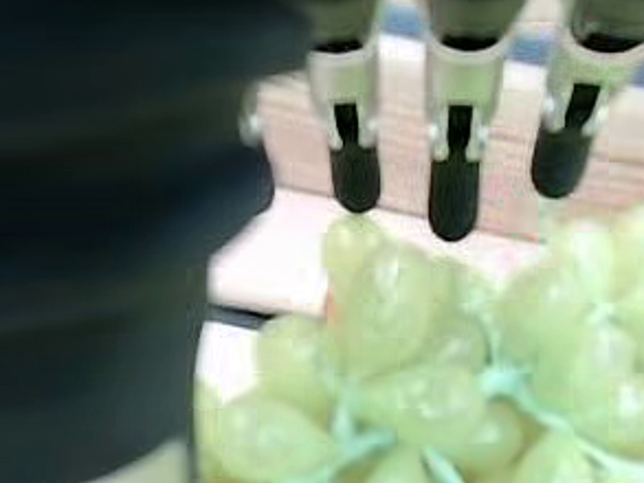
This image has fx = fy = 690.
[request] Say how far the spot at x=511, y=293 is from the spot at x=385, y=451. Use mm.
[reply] approx. 52 millimetres
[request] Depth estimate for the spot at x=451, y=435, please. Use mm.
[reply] approx. 147 millimetres
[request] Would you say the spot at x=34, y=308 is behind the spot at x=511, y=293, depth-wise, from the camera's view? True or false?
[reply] false
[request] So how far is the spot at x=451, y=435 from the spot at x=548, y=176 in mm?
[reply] approx. 59 millimetres
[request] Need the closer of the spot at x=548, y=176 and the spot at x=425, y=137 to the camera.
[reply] the spot at x=548, y=176
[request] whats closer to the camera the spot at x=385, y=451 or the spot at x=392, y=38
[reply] the spot at x=385, y=451
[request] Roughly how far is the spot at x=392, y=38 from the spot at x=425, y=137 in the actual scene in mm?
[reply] approx. 34 millimetres
